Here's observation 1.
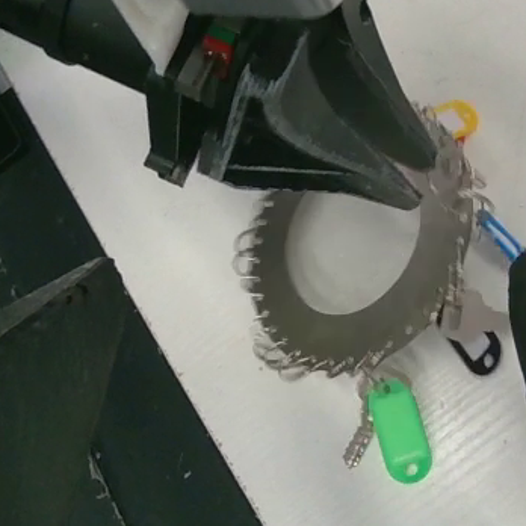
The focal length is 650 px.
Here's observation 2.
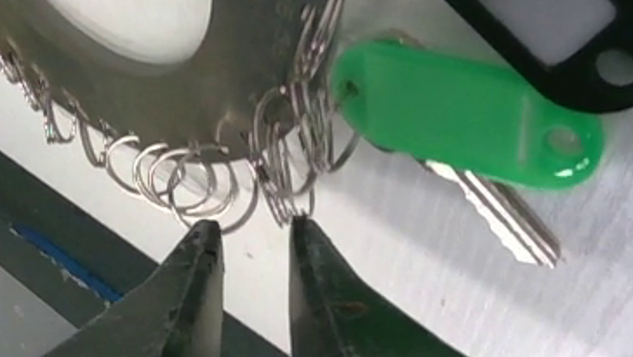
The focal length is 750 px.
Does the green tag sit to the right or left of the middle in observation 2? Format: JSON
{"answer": "right"}
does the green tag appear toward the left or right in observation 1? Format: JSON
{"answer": "right"}
